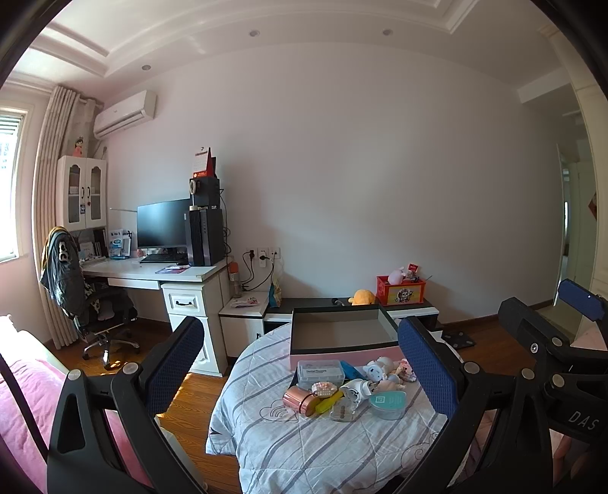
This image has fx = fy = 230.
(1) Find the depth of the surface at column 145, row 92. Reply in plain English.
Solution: From the lens, the surface at column 145, row 92 is about 5 ft away.
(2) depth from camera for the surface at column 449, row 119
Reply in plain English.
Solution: Looking through the camera, the surface at column 449, row 119 is about 5 ft away.
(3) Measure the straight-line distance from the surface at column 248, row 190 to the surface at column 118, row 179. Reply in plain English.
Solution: distance from the surface at column 248, row 190 to the surface at column 118, row 179 is roughly 5 ft
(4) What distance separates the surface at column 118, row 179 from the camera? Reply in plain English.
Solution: The camera is separated from the surface at column 118, row 179 by 6 ft.
